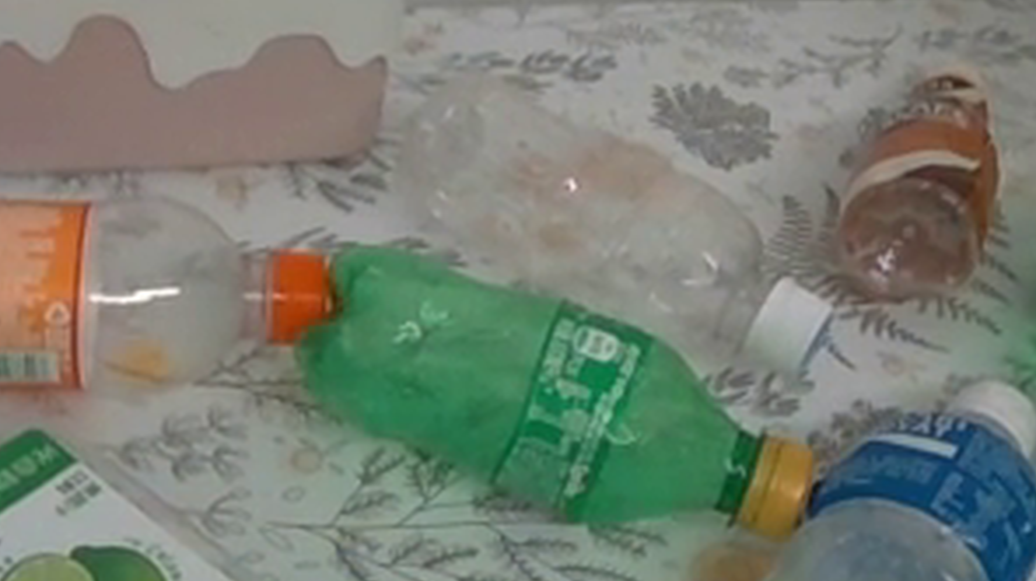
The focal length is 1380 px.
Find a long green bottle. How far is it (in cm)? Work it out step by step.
Position in the image: (558, 404)
Edge pixels: (333, 316), (804, 505)
Apparent size = √((804 − 333)² + (505 − 316)²) = 508 px
Physical size ≈ 15.4 cm
Distance from the camera = focal length × physical size ÷ apparent size = 1380 × 15.4 ÷ 508 = 41.8 cm
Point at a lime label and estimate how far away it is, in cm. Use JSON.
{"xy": [50, 572], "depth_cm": 34.3}
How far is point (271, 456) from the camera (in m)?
0.435
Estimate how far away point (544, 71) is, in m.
0.630
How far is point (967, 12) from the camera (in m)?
0.756
